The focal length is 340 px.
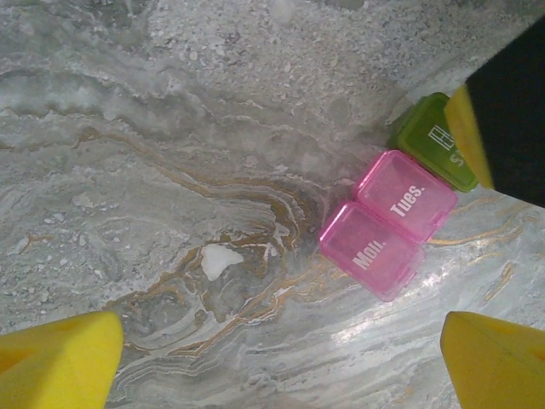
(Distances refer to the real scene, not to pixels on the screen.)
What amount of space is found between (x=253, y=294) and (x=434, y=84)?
0.140m

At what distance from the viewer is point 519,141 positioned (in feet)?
0.300

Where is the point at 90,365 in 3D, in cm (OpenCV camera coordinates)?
(-4.4, 3.8, 7.8)

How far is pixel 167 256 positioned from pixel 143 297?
27 millimetres

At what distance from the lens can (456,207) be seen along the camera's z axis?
17.0 centimetres

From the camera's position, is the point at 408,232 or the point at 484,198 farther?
the point at 484,198

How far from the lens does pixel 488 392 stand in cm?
7.4

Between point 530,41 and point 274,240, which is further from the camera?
point 274,240

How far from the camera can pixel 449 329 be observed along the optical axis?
0.087 meters

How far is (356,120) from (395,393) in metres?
0.150

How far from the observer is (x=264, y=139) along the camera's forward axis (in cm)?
16.7

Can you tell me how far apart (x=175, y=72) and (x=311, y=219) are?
99 millimetres

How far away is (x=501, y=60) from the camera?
0.085 m

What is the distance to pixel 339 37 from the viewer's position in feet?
0.524

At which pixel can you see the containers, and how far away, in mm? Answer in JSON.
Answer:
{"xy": [387, 223], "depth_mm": 145}

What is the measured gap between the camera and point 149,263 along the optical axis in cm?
17.6

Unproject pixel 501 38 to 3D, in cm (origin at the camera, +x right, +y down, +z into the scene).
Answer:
(10.8, -8.0, 15.9)

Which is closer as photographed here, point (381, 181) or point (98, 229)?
point (381, 181)
